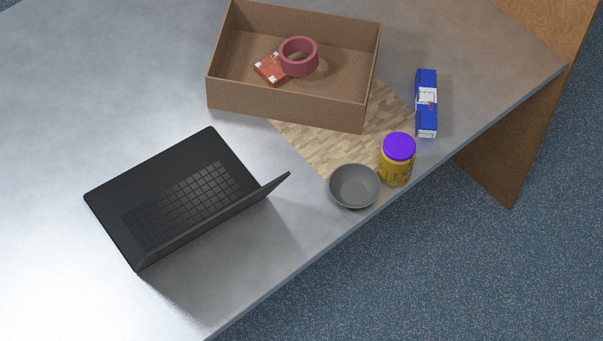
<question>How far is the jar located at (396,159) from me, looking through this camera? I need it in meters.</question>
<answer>2.13 m.</answer>
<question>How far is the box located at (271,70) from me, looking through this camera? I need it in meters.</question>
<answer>2.36 m.</answer>
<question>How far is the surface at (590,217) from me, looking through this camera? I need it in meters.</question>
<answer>3.06 m.</answer>
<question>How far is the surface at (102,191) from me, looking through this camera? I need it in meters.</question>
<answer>2.18 m.</answer>
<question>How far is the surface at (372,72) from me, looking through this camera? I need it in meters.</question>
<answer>2.25 m.</answer>
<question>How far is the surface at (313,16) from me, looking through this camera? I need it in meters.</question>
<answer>2.36 m.</answer>
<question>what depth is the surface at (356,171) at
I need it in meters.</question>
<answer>2.22 m.</answer>
